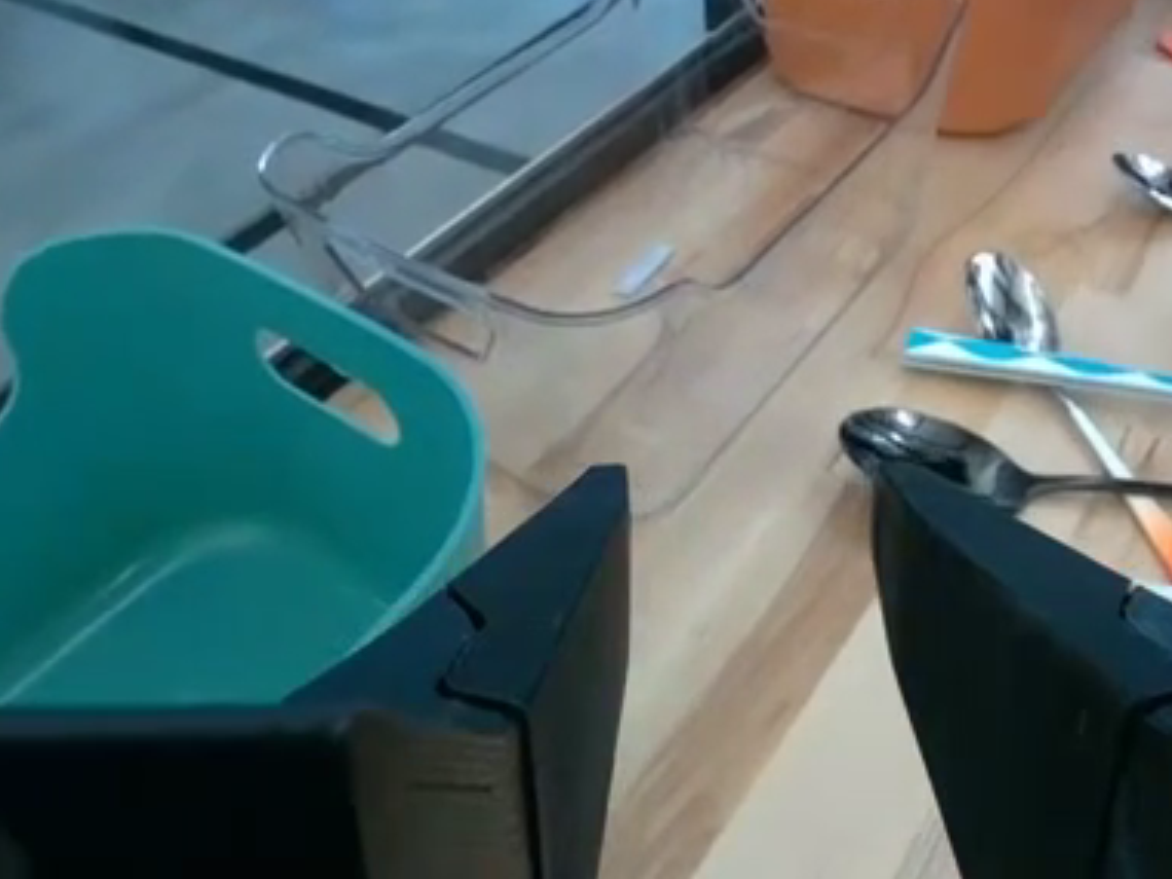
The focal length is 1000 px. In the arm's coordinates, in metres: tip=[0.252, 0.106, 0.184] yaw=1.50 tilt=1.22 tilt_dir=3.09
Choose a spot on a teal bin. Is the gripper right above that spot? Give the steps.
Teal bin: at (180, 532)
Spot straight below the gripper: below the image
Gap right in the image ≈ -0.187 m
Gap up in the image ≈ 0.149 m
Image right, in the arm's axes = (cos(yaw), sin(yaw)) = (cos(1.50), sin(1.50)) = (0.071, 0.997)
Image up, in the arm's axes = (-sin(yaw), cos(yaw)) = (-0.997, 0.071)
Move = gap right · image right + gap up · image up = -0.187 · (0.071, 0.997) + 0.149 · (-0.997, 0.071) = (-0.162, -0.176) m
New position = tip + move = (0.252, 0.106) + (-0.162, -0.176) = (0.090, -0.070) m
Distance to move = √((-0.162)² + (-0.176)²) = 0.239 m
Lined up (within 0.02 m)? 0.239 ≥ 0.02, so no
